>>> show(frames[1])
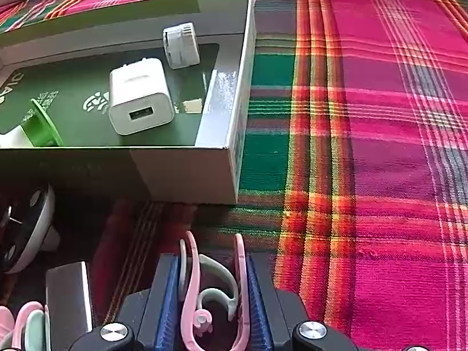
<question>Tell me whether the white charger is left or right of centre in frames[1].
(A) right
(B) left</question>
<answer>(B) left</answer>
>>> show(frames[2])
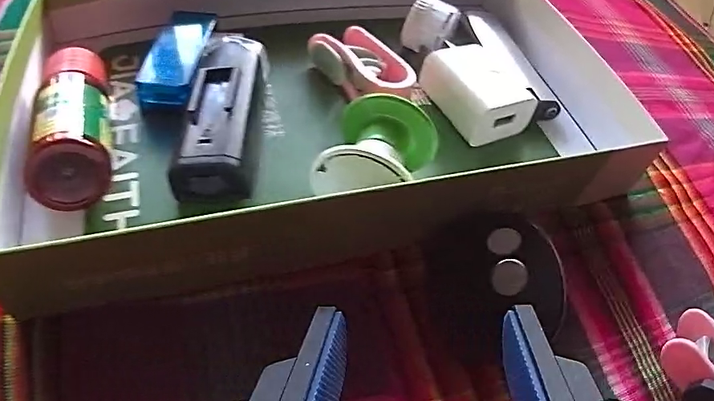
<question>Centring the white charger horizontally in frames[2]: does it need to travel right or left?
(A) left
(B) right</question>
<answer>(A) left</answer>
